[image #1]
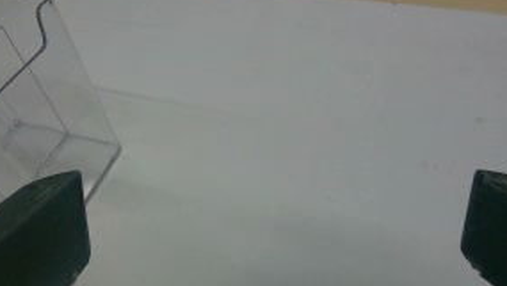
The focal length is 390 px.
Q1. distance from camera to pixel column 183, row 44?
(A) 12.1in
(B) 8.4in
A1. A

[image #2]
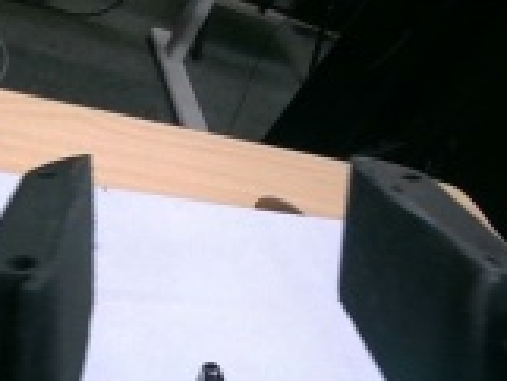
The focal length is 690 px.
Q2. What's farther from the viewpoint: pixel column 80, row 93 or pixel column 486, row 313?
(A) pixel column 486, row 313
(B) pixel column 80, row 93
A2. B

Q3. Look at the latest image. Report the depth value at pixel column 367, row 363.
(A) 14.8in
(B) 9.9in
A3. A

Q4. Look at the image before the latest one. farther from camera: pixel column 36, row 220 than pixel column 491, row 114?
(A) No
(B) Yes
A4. A

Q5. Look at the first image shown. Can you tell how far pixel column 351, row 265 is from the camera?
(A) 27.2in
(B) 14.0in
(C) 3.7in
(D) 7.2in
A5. D

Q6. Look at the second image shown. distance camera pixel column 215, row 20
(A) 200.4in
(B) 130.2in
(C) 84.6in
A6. C

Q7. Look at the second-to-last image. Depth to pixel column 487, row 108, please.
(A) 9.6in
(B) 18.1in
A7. A

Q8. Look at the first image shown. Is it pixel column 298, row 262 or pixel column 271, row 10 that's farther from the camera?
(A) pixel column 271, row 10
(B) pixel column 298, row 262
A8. A

